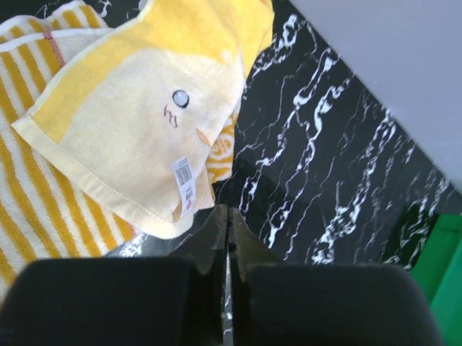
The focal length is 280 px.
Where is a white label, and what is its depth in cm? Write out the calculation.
Position in the image: (182, 167)
Opposite edges: (180, 159), (189, 210)
Apparent size = sqrt((189 - 180)**2 + (210 - 159)**2) = 52 px
Actual size ~ 5.1 cm
Depth = focal length * actual size / apparent size = 280 * 5.1 / 52 = 27.5 cm
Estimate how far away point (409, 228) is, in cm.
52.5
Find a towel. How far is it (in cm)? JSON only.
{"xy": [131, 135], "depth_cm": 24.6}
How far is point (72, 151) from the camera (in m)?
0.229
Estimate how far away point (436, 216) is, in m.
0.560
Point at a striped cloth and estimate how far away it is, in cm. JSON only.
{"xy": [50, 219], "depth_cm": 23.0}
